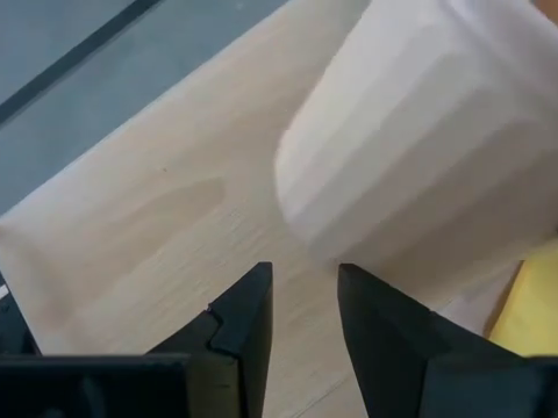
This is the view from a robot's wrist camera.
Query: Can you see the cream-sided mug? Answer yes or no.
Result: yes
